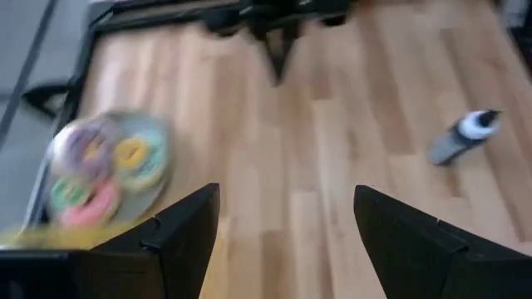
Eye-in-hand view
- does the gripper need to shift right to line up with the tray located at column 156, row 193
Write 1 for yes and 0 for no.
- 0
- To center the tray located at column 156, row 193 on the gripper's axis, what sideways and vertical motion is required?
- left by 168 mm / down by 128 mm
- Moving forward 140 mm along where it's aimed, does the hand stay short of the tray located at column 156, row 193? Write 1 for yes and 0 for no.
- 1
